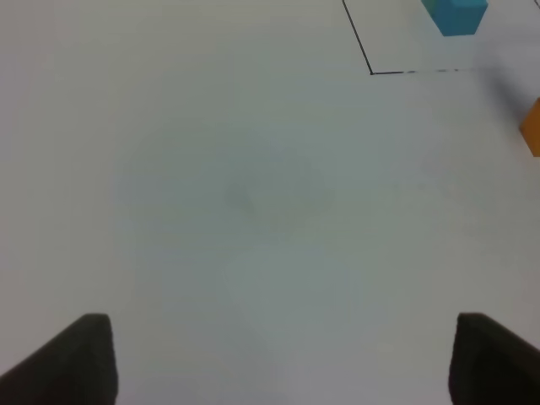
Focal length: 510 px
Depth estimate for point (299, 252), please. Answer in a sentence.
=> Seen from the camera, point (299, 252) lies at a depth of 38.7 cm.
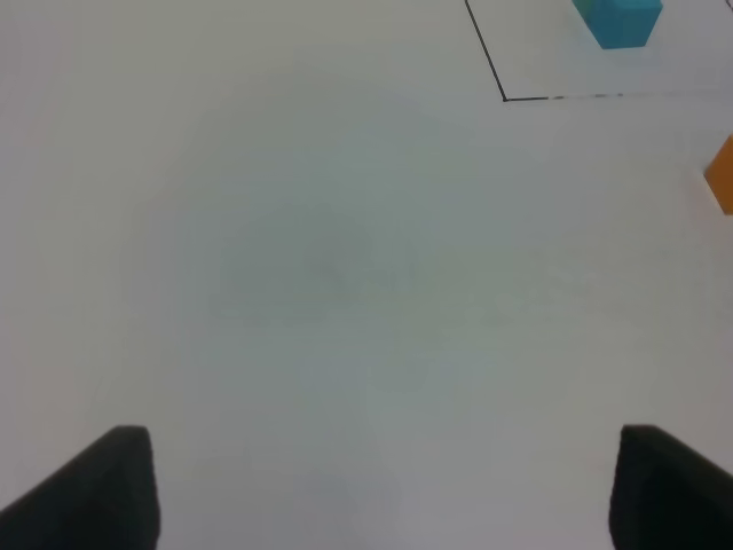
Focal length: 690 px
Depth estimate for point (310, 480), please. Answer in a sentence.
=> Seen from the camera, point (310, 480) lies at a depth of 33.3 cm.
